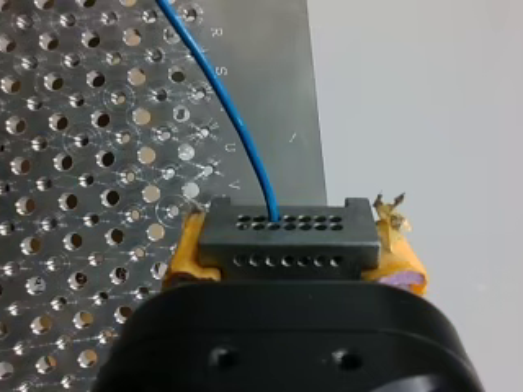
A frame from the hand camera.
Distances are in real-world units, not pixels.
Input: How far are point 487,214 and point 374,38 from each other?
Output: ~12.2 cm.
Input: what is distance between point 485,297 and point 298,149
Output: ~14.3 cm.
Input: What's the distance from my viewpoint to point 487,214?
Output: ~28.2 cm.
Input: how far away is point 374,38 from the camera in this shot
Output: ~27.4 cm.
Input: 20 cm: is point 495,155 farther than that from the camera?
Output: Yes.
Input: How far is point 280,129 from me, looking through this camera?
Output: ~26.5 cm.
Input: How far away from the viewer does point 48,121 sit?
Output: ~25.2 cm.
